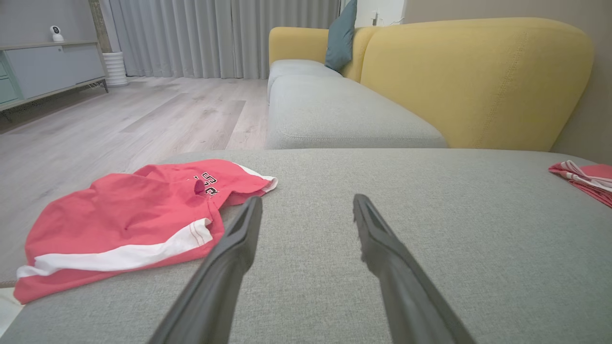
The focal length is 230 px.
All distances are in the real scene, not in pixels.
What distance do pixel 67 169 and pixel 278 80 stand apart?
1191 mm

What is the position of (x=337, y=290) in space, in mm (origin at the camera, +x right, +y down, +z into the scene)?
(30, 102, 220)

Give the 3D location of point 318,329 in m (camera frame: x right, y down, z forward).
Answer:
(0.010, 0.123, 0.193)

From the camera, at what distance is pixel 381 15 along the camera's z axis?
6.473 ft

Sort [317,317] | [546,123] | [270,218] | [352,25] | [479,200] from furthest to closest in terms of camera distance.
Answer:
[352,25], [546,123], [479,200], [270,218], [317,317]

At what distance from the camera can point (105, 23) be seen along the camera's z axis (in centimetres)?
264.9

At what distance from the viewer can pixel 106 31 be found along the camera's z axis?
8.328 ft

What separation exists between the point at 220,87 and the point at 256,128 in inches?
61.07

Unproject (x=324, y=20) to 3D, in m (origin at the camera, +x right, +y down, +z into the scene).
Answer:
(0.272, -2.316, 3.294)

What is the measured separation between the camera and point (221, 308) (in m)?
0.062

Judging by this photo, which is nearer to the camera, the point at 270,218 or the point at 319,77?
the point at 270,218

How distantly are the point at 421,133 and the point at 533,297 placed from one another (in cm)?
58.9

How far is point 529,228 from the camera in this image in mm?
293

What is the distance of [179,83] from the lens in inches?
116.72

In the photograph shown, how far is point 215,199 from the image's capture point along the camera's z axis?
0.972 ft

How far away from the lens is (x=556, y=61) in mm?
566

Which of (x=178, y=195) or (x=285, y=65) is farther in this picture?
(x=285, y=65)

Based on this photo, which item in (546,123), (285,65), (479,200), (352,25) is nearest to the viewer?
(479,200)

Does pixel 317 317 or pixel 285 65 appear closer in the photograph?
pixel 317 317

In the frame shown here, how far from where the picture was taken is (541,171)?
0.440m

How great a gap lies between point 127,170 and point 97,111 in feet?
4.112

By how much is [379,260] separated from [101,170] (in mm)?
1420

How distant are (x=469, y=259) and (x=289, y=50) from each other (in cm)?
284.7
